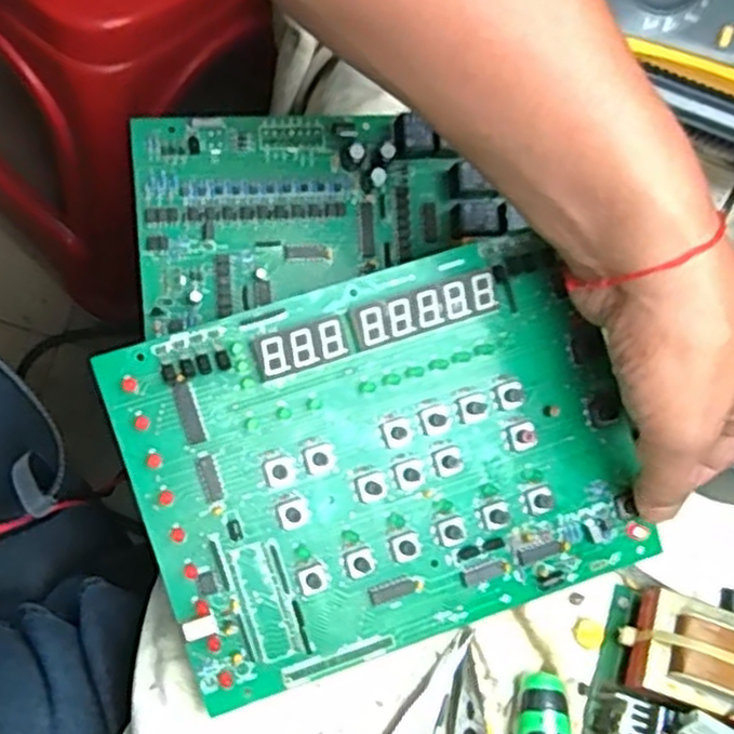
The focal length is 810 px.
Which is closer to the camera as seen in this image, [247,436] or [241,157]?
[247,436]

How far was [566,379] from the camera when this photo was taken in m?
0.371

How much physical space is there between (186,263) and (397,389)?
120mm

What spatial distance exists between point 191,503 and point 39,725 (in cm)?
14.6

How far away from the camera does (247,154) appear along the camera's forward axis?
1.298 feet

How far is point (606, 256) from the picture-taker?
0.303 meters

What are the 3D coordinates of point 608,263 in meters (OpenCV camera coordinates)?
(0.085, -0.036, 0.305)

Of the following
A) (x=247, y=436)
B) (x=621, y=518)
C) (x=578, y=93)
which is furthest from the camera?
(x=621, y=518)

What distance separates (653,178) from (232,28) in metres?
0.600

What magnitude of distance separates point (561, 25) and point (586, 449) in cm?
18.1

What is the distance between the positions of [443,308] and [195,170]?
139mm

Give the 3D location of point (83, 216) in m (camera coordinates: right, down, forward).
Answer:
(-0.321, -0.168, 0.901)

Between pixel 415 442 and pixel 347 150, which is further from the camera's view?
pixel 347 150

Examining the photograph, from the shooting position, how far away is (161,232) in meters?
0.383

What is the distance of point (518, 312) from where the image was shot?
1.200ft

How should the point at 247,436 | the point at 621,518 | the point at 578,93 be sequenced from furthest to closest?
1. the point at 621,518
2. the point at 247,436
3. the point at 578,93

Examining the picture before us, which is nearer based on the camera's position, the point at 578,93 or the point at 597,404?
the point at 578,93

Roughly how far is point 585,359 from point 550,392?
2.2 cm

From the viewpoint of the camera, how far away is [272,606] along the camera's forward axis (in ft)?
1.097

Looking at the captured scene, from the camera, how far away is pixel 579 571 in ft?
1.206

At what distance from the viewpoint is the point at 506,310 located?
36.4 cm

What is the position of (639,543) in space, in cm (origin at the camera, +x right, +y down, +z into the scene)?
(12.2, 8.1, 37.2)

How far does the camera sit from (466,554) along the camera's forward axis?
0.355m
